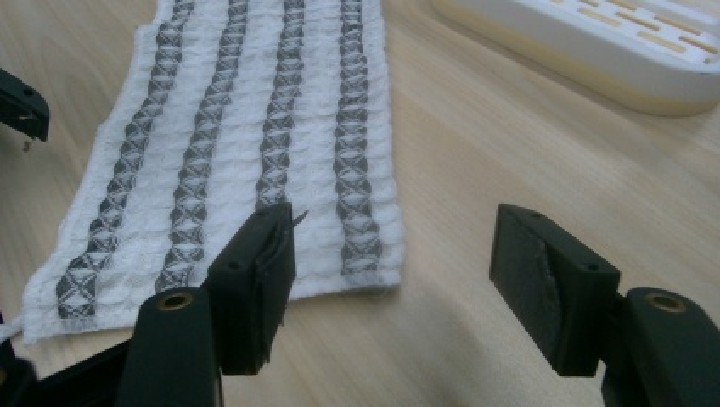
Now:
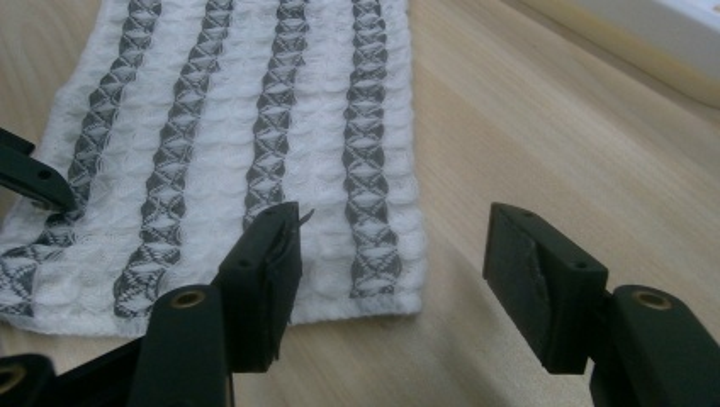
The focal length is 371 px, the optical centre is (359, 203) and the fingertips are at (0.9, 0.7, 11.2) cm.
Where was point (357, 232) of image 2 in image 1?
[346, 224]
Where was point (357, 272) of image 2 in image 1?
[346, 255]
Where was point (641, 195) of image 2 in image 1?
[584, 187]
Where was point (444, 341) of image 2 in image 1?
[422, 310]
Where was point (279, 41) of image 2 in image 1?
[279, 77]
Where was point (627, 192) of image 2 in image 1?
[573, 185]
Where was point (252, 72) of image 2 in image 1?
[257, 103]
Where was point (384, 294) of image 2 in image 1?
[368, 270]
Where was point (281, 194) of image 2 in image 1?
[284, 198]
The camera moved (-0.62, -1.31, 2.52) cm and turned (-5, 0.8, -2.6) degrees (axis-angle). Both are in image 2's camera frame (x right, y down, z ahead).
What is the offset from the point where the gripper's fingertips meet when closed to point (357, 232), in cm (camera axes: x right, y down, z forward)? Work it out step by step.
Same point in image 1: (346, 224)
Lens distortion: small
With the camera's turn undone = (346, 224) rotated by (5, -0.8, 2.6) degrees = (341, 191)
Shift in y = 191 − 232 = -41 px
Pixels from centre = 191 − 203 = -12 px
Depth = (focal length × move down − pixels from centre × move ahead) / shift = (371 × (-1.31) − (-12) × 2.52) / (-41) = (-486.01 − (-30.24)) / (-41) = -455.77 / (-41) = 11.1 cm
Right of the camera = (x − centre x) × depth / focal length = (357 − 359) × 11.1 / 371 = -0.1 cm
Down from the camera = (y − centre y) × depth / focal length = (232 − 203) × 11.1 / 371 = 0.9 cm
Offset = (right, down, depth) − fingertips = (-0.1, 0.9, 11.1) − (0.9, 0.7, 11.2) = (-1.0, 0.2, -0.1) cm
If I closed now, would that point be between the fingertips? yes
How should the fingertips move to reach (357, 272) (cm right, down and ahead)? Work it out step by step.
Same point in image 1: (346, 255)
Lens distortion: small
With the camera's turn undone = (346, 255) rotated by (5, -0.8, 2.6) degrees = (339, 222)
Shift in y = 222 − 272 = -50 px
Pixels from centre = 222 − 203 = 19 px
Depth = (focal length × move down − pixels from centre × move ahead) / shift = (371 × (-1.31) − 19 × 2.52) / (-50) = (-486.01 − 47.88) / (-50) = -533.89 / (-50) = 10.7 cm
Right of the camera = (x − centre x) × depth / focal length = (357 − 359) × 10.7 / 371 = -0.1 cm
Down from the camera = (y − centre y) × depth / focal length = (272 − 203) × 10.7 / 371 = 2.0 cm
Offset = (right, down, depth) − fingertips = (-0.1, 2.0, 10.7) − (0.9, 0.7, 11.2) = (-1.0, 1.3, -0.5) cm
If I closed now, would that point be between the fingertips? maybe
